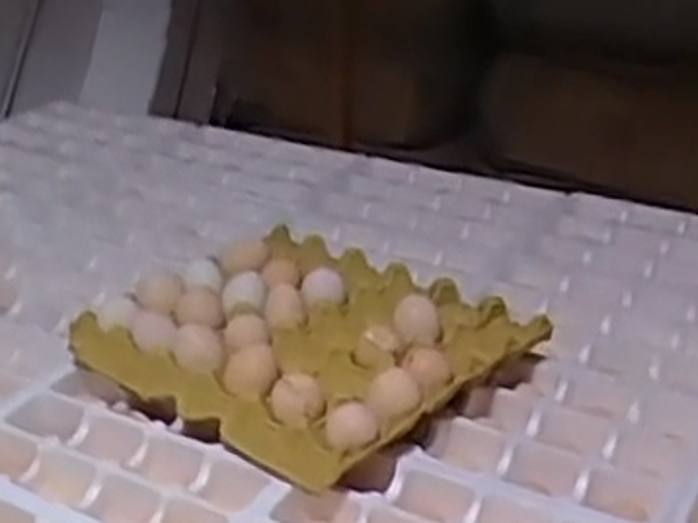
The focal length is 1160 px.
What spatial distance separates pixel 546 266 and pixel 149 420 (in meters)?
0.535

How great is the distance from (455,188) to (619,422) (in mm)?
587

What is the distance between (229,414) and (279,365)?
0.073m

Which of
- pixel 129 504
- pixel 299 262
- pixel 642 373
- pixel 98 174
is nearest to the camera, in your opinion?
pixel 129 504

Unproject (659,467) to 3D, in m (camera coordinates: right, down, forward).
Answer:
(0.232, 0.156, 0.908)

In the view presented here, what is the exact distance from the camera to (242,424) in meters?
0.895

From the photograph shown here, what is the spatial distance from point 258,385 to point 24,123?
896mm

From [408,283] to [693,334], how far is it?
0.863ft

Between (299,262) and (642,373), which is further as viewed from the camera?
(299,262)

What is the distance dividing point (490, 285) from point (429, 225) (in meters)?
0.186

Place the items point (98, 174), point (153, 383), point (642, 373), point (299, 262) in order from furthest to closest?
point (98, 174), point (299, 262), point (642, 373), point (153, 383)

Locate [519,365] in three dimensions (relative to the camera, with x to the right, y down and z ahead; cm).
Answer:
(14.8, 9.3, 105.0)

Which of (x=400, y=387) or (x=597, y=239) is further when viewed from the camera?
(x=597, y=239)

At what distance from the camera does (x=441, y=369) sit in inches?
37.11

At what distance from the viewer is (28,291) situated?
1.165 metres

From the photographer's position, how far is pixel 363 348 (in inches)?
38.25

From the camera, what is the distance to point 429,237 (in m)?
1.380

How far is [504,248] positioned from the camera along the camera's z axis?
133.4cm

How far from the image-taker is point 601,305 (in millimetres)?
1191

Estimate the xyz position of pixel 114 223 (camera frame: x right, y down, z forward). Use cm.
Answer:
(-28.6, -4.8, 140.7)

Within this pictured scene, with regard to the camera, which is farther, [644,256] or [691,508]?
[644,256]

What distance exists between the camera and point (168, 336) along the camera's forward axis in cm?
98.7

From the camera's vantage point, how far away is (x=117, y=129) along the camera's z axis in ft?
5.584
